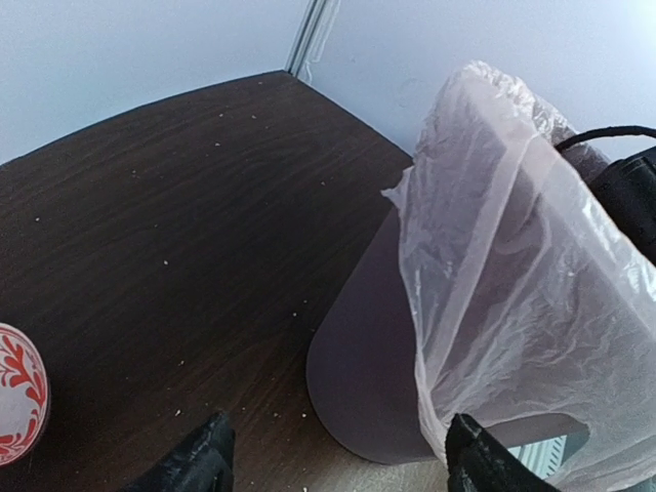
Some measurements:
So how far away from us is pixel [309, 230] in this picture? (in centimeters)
44.7 centimeters
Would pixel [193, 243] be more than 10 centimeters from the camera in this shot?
Yes
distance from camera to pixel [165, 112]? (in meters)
0.484 meters
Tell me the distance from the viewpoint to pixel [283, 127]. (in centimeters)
57.0 centimeters
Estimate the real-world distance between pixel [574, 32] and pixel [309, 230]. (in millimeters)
573 millimeters
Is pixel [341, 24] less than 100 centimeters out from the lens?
Yes
